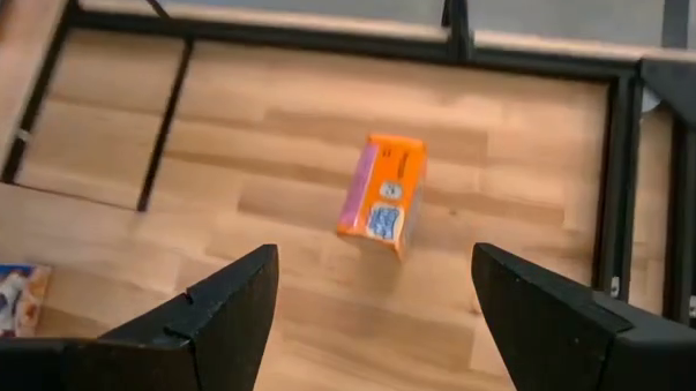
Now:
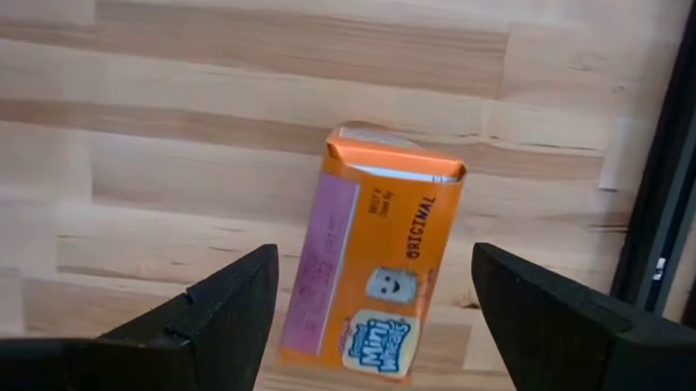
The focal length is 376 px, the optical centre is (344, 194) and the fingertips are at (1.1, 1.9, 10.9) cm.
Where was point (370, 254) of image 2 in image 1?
[382, 173]
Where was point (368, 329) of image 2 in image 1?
[379, 212]
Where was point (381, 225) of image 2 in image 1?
[387, 160]
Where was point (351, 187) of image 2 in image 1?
[375, 147]
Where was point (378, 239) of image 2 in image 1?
[385, 166]
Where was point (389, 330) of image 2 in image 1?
[389, 213]
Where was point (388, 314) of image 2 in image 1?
[388, 205]
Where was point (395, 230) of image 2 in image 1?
[392, 163]
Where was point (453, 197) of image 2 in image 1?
[419, 155]
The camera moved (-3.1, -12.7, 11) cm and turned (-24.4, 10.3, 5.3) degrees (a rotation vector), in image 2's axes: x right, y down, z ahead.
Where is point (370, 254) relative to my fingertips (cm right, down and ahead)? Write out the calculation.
Same point in image 1: (382, 173)
Lens distortion: small
With the camera's turn undone = (382, 173) rotated by (24.4, -10.3, -5.3) degrees = (303, -3)
Disparity in y = -3 - 254 = -257 px
Pixels from centre = -3 - 194 = -197 px
Depth = (focal length · move down - pixels from centre · move ahead) / disparity = (376 · (-12.7) - (-197) · 11) / (-257) = (-4775.2 - (-2167)) / (-257) = -2608.2 / (-257) = 10.1 cm
Right of the camera = (x - centre x) · depth / focal length = (370 - 344) · 10.1 / 376 = 0.7 cm
Down from the camera = (y - centre y) · depth / focal length = (254 - 194) · 10.1 / 376 = 1.6 cm
From the fingertips = (right, down, depth) - fingertips = (0.7, 1.6, 10.1) - (1.1, 1.9, 10.9) = (-0.4, -0.3, -0.8) cm
If I closed now, would that point be between the fingertips? yes
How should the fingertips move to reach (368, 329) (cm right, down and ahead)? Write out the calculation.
Same point in image 1: (379, 212)
Lens distortion: small
With the camera's turn undone = (379, 212) rotated by (24.4, -10.3, -5.3) degrees = (304, 44)
Disparity in y = 44 - 329 = -285 px
Pixels from centre = 44 - 194 = -150 px
Depth = (focal length · move down - pixels from centre · move ahead) / disparity = (376 · (-12.7) - (-150) · 11) / (-285) = (-4775.2 - (-1650)) / (-285) = -3125.2 / (-285) = 11.0 cm
Right of the camera = (x - centre x) · depth / focal length = (368 - 344) · 11.0 / 376 = 0.7 cm
Down from the camera = (y - centre y) · depth / focal length = (329 - 194) · 11.0 / 376 = 3.9 cm
From the fingertips = (right, down, depth) - fingertips = (0.7, 3.9, 11.0) - (1.1, 1.9, 10.9) = (-0.4, 2.0, 0.1) cm
If I closed now, would that point be between the fingertips? no
